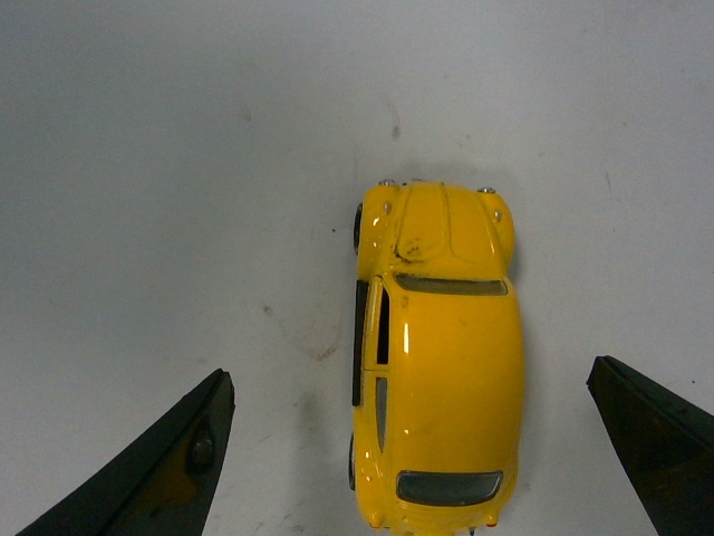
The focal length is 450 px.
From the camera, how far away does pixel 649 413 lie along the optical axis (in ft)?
0.26

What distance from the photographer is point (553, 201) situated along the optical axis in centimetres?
16.1

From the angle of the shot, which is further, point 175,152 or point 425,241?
point 175,152

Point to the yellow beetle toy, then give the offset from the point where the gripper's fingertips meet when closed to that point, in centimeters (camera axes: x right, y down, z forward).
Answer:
[441, 359], offset (1.1, -0.3, 0.1)

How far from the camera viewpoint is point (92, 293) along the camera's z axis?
0.14 meters

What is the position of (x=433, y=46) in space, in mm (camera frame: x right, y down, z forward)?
(29, -87, 169)

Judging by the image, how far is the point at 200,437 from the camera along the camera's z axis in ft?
0.27

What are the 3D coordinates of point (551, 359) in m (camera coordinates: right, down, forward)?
(0.065, 0.029, 0.149)

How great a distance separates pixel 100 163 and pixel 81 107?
0.070 ft

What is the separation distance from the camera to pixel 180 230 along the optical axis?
14.4 cm

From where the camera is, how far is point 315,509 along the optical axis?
0.436 ft

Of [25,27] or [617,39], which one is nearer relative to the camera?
[25,27]

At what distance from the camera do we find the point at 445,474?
10.2 cm

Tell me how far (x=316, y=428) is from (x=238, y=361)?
32 millimetres

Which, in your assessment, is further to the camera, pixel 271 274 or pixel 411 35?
pixel 411 35

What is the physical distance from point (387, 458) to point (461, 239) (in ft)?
0.19

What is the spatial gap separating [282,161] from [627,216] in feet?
0.42

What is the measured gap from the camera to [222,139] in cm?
15.2
